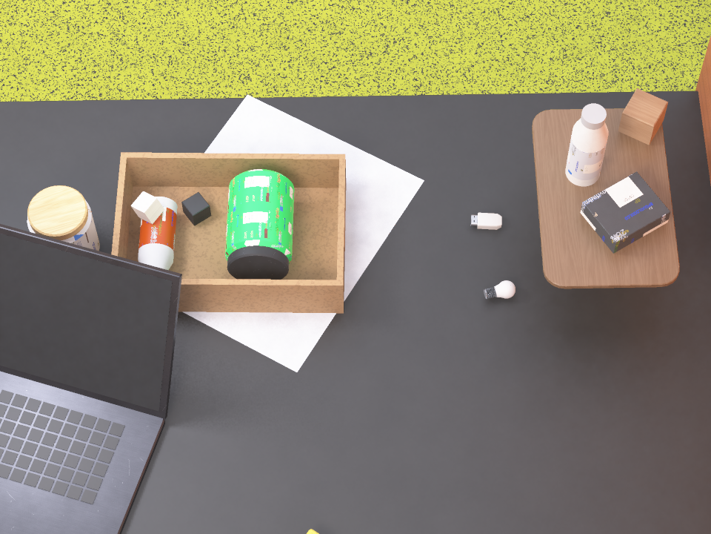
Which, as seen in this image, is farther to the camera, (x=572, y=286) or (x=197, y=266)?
(x=197, y=266)

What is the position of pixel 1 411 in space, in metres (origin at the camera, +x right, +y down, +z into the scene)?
(-0.450, 0.183, 2.237)

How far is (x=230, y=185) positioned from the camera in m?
2.34

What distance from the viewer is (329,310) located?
2310mm

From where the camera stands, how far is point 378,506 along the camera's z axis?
7.166 ft

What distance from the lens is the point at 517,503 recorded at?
2.19 meters

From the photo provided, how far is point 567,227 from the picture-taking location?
7.311 feet

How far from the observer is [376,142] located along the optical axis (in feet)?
8.03

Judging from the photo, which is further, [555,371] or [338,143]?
[338,143]

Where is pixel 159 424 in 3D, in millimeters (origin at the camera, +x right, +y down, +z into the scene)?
(-248, 199, 2227)

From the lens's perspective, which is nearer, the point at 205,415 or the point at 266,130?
the point at 205,415

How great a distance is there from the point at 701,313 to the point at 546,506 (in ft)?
1.14

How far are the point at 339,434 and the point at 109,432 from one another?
290 millimetres

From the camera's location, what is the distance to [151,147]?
2446 millimetres

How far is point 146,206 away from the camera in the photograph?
2308mm

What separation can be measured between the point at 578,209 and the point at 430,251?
22.6 centimetres

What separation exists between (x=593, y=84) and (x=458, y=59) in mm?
266
